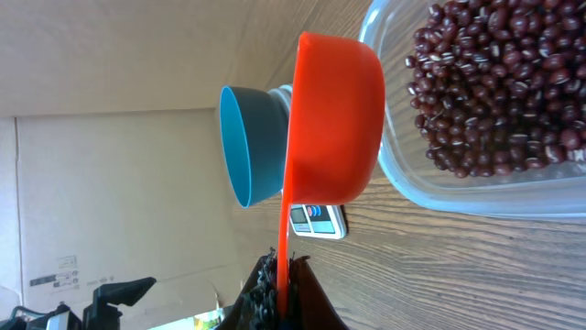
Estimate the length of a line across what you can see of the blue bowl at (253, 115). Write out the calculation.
True size ≈ 14.4 cm
Edge pixels: (253, 89), (253, 204)
Size in pixels = 204 − 89 = 115 px
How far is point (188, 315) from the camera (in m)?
1.104
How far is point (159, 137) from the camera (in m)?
1.163
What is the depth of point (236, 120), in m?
0.467
